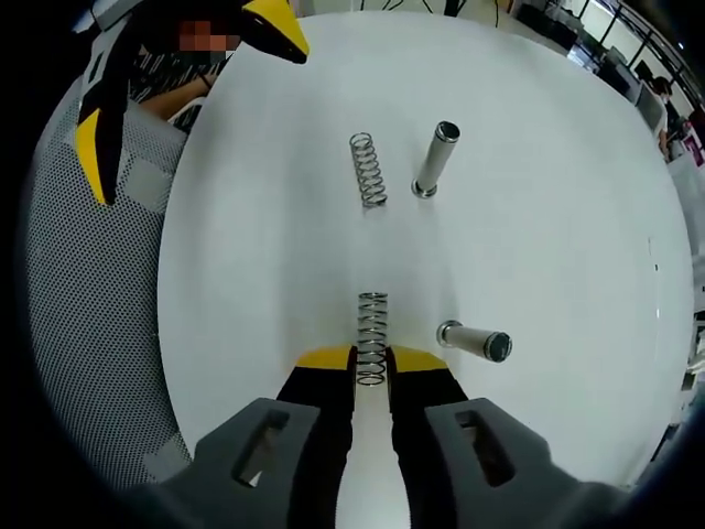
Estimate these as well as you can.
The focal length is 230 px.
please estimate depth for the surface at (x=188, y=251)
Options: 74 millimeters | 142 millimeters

142 millimeters

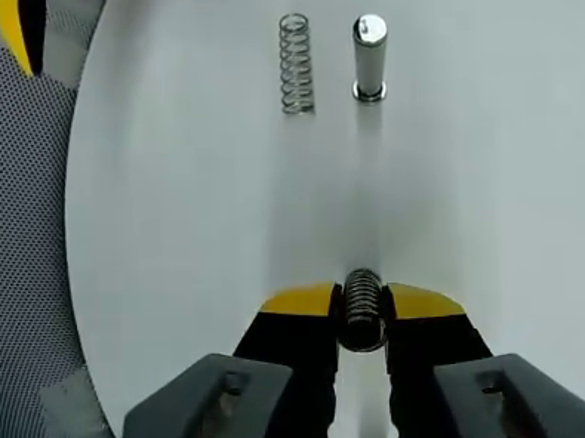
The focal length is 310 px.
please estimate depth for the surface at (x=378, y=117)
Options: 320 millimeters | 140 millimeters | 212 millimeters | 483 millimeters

140 millimeters

